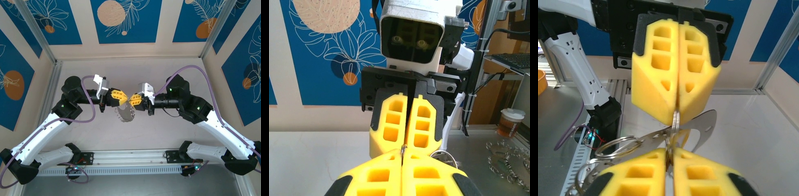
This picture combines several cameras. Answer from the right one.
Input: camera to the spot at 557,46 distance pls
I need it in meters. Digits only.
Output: 0.357
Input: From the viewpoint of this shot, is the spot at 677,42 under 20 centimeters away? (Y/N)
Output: Y
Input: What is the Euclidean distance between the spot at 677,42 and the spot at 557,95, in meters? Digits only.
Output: 0.735
